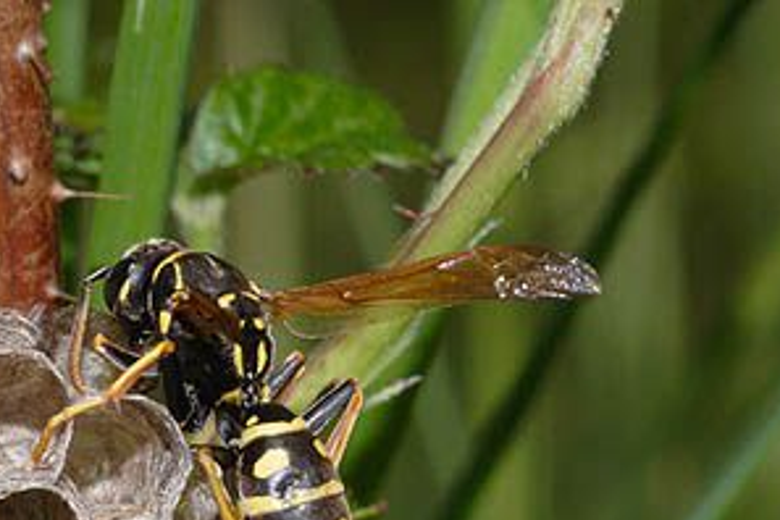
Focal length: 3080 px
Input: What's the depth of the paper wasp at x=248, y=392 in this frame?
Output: It's about 12 cm away.
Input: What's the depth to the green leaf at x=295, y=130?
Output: The depth is 12 cm.
